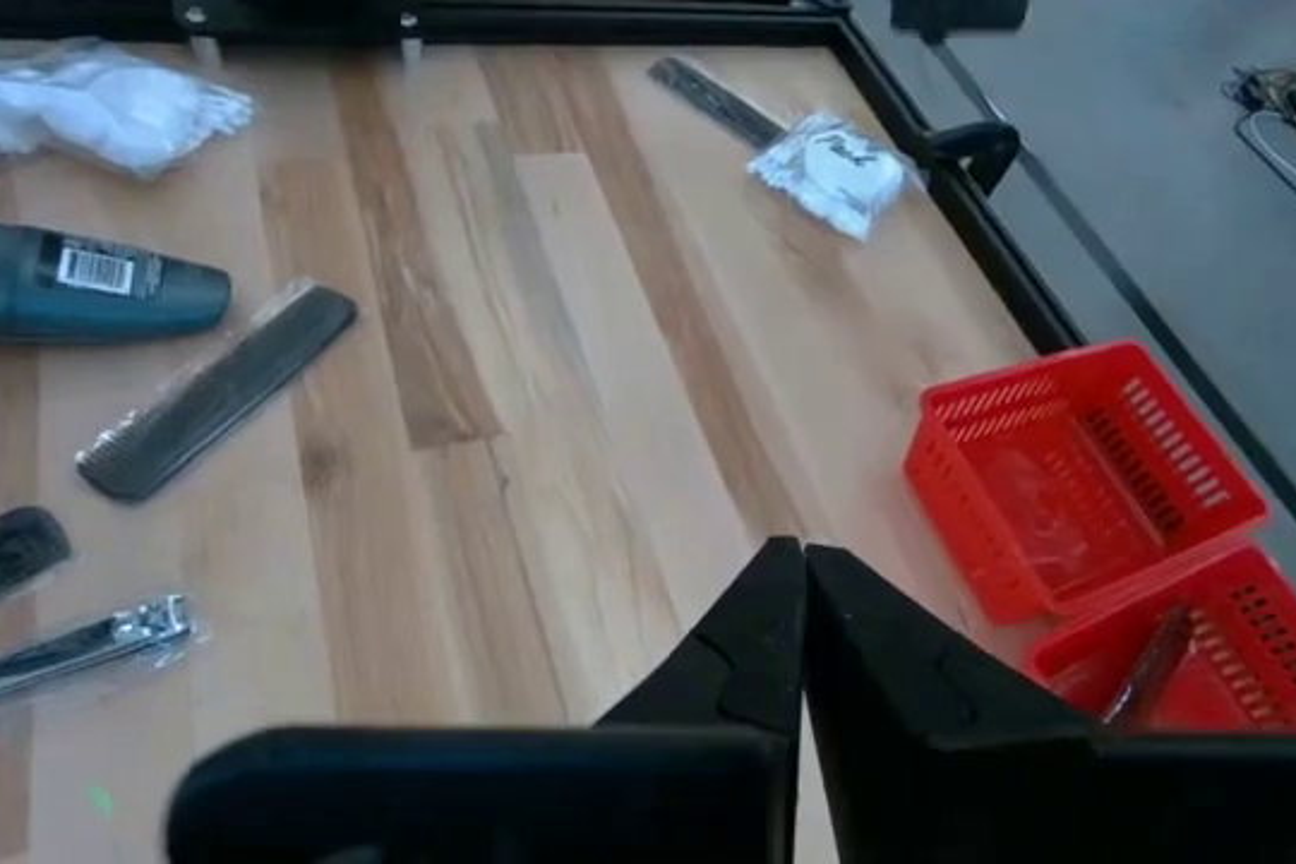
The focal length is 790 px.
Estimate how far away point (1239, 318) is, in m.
2.184
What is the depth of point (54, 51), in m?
0.393
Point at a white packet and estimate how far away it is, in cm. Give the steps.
Location: (841, 171)
Edges: (782, 136), (889, 205)
Span in the image = sqrt((889 - 782)**2 + (205 - 136)**2) = 127 px
Real span ~ 8.5 cm
Depth = focal length * real span / span in the image = 790 * 8.5 / 127 = 52.9 cm
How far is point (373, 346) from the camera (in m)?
0.362
